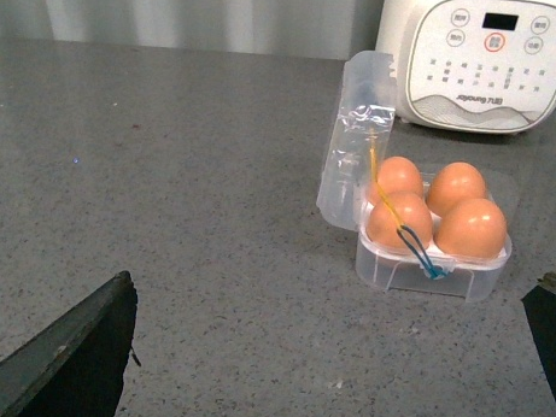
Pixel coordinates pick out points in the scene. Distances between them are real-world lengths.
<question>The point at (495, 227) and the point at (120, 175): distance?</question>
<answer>about 31.4 centimetres</answer>
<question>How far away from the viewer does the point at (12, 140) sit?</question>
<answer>about 48.4 centimetres</answer>
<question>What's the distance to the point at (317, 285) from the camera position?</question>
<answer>about 32.9 centimetres</answer>
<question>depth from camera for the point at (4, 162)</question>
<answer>about 44.7 centimetres</answer>
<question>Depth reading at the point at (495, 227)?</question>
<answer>about 29.9 centimetres</answer>
